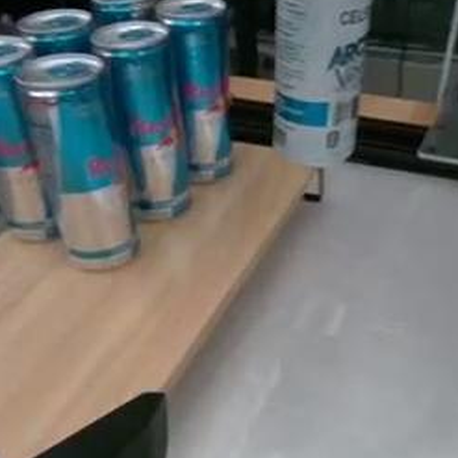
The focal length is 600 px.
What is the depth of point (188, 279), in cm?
40.6
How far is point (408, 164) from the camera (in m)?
0.60
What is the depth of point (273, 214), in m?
0.47
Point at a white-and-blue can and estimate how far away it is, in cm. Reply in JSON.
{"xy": [316, 65], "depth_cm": 36.4}
